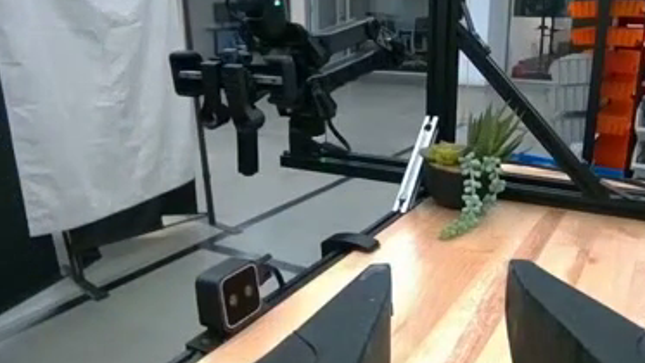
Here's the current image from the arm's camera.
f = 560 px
### how far between the surface at (130, 241) and the surface at (87, 284)
[A] 0.48 m [B] 0.25 m
A

### Which is closest to the camera between the surface at (197, 284) and the surface at (130, 241)?
[A] the surface at (130, 241) [B] the surface at (197, 284)
B

### Determine whether the surface at (562, 287) or the surface at (63, 135) is closer to the camera.
[A] the surface at (63, 135) [B] the surface at (562, 287)
B

### i need the depth for the surface at (64, 163)
[A] 7.14 m [B] 2.10 m [C] 3.87 m [D] 1.14 m
B

### What is the distance between the camera and the surface at (87, 284)?
[A] 4.32 m [B] 2.17 m [C] 0.55 m [D] 1.09 m
B

### i need the depth for the surface at (628, 159)
[A] 2.20 m [B] 4.77 m [C] 1.01 m
A

### What's the as-the-crow-flies distance from the surface at (628, 159) to the surface at (197, 284)?
[A] 2.23 m [B] 1.54 m
A

